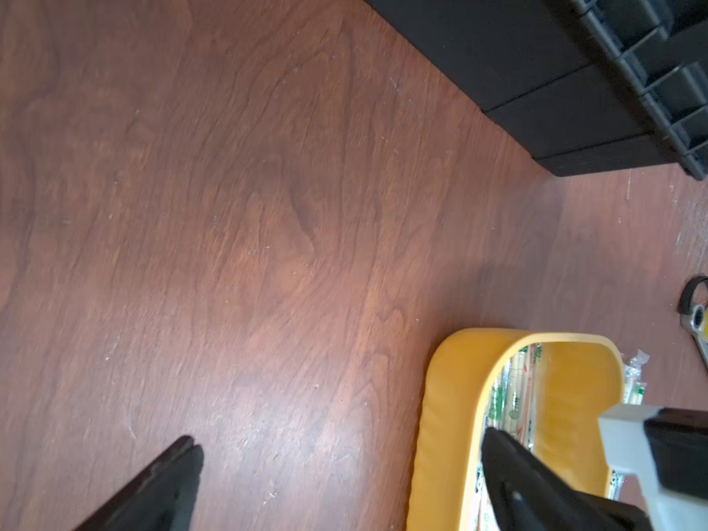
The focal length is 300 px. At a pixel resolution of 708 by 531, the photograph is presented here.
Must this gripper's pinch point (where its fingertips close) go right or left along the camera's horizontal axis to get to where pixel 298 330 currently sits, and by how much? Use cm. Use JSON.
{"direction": "left", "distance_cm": 3.4}

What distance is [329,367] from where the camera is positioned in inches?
8.13

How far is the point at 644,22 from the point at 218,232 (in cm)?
22.6

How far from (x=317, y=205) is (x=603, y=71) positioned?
17.5 cm

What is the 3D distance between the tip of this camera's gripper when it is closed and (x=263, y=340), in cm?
10.7

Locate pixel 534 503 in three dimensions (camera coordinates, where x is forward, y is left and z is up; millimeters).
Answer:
(73, -44, -55)

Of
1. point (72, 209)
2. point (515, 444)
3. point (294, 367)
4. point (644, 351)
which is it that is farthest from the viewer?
point (644, 351)

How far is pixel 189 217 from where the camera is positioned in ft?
0.540

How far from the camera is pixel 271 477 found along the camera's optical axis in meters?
0.195

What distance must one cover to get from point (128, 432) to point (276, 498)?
0.101 metres

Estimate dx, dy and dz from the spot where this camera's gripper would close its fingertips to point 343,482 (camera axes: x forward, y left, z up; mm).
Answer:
(123, 6, -99)

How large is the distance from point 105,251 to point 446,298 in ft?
0.745

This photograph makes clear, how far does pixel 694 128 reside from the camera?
173mm

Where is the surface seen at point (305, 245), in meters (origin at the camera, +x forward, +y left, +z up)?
(0.193, 0.032, 0.012)

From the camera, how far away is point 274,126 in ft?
0.591

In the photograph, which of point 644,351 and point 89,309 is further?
point 644,351

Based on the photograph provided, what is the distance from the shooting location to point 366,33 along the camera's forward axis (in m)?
0.200

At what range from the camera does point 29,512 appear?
0.143 m

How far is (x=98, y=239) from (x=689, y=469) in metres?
0.314

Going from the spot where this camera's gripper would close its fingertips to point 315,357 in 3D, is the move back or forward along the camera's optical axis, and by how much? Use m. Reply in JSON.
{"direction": "forward", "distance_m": 0.107}

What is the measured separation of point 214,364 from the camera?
0.175 meters

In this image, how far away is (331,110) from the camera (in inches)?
7.65

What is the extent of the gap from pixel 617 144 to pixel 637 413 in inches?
6.48

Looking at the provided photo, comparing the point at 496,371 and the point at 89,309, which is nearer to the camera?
the point at 89,309

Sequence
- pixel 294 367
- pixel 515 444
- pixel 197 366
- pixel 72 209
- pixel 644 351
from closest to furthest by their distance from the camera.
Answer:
pixel 515 444, pixel 72 209, pixel 197 366, pixel 294 367, pixel 644 351

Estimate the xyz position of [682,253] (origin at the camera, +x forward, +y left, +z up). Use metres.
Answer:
(0.406, -0.435, 0.015)

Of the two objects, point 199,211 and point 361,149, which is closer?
point 199,211
